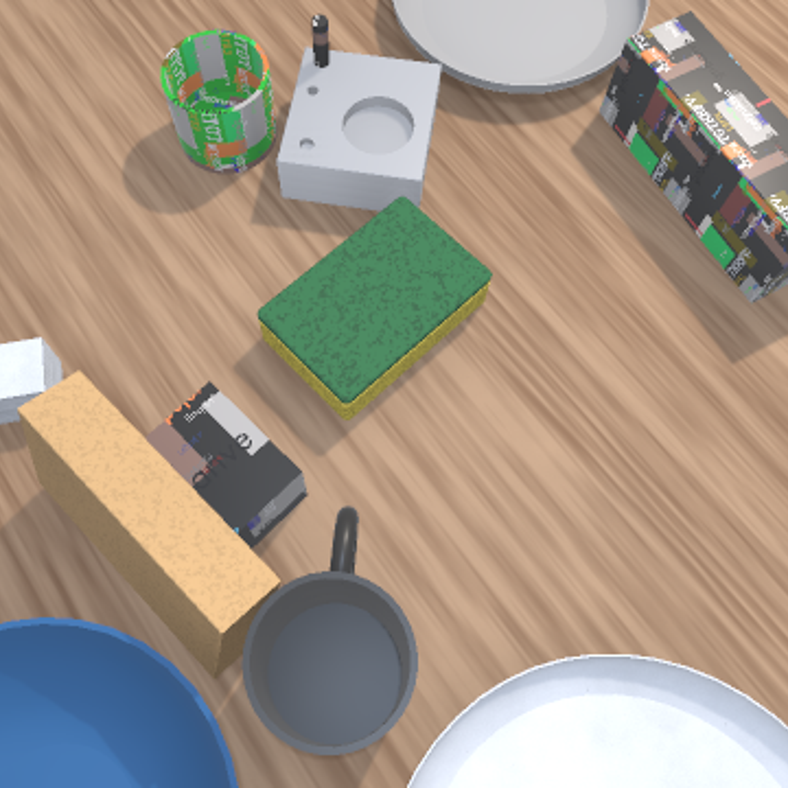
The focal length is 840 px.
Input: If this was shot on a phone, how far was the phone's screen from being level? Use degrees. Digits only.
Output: 22
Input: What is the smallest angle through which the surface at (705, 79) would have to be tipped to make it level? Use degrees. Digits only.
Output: 0
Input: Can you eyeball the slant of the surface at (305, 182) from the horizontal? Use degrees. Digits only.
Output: 90
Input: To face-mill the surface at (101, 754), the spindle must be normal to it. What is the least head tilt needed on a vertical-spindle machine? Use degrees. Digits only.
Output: 3
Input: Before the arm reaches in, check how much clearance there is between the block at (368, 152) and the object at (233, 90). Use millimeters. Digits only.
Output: 12
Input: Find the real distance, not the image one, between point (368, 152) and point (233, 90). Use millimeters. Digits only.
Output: 110
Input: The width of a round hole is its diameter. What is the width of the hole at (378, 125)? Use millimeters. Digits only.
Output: 43
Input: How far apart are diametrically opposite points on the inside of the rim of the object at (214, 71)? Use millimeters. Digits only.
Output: 57
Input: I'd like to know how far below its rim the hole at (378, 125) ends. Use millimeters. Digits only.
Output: 9
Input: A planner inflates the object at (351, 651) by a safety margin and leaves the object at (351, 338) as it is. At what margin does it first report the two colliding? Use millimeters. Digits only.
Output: 61
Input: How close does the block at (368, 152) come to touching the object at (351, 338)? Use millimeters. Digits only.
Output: 8
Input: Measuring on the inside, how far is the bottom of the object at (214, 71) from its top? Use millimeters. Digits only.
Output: 48
